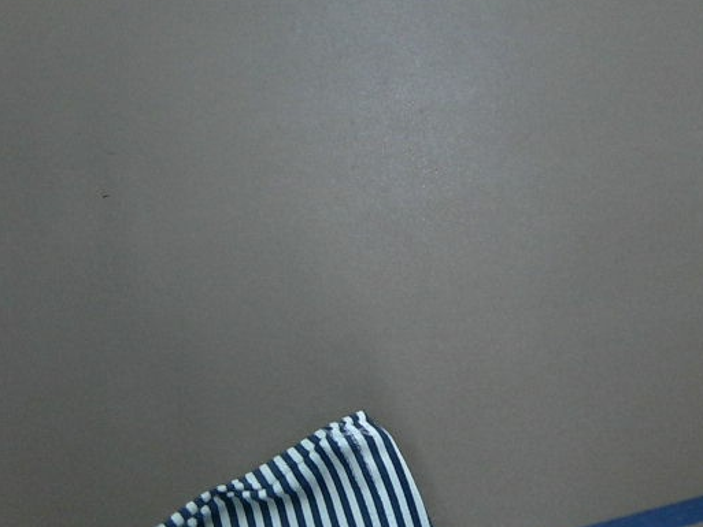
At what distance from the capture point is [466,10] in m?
0.33

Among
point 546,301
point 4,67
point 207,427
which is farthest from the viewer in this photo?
point 4,67

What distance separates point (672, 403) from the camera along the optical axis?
0.27m

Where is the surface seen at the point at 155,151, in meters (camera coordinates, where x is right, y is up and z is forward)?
(-0.090, 0.052, 0.296)

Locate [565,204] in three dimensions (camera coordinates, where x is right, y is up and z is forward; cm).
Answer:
(10.0, 2.8, 29.5)

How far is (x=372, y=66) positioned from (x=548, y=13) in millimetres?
98

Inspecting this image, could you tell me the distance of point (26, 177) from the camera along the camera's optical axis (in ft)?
0.95

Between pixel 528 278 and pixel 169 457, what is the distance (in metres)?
0.17

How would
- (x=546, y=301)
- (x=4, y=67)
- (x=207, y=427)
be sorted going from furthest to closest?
(x=4, y=67) > (x=546, y=301) > (x=207, y=427)

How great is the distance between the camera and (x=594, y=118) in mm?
308

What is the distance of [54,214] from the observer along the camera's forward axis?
28.6 centimetres

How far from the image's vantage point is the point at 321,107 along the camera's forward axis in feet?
1.00

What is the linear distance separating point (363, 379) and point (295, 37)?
17.2 cm

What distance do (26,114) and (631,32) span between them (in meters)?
0.30

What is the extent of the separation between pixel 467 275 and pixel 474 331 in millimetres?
26

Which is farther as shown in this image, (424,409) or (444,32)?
(444,32)

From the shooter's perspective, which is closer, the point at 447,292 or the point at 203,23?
the point at 447,292

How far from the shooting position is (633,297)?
0.28 m

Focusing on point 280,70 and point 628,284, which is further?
point 280,70

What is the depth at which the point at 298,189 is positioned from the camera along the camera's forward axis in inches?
11.54

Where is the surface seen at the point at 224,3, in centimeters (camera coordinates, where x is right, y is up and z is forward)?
(-6.4, 13.0, 32.1)

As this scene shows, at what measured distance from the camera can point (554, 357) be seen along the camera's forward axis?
0.27 metres

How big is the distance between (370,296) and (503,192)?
8.1 cm
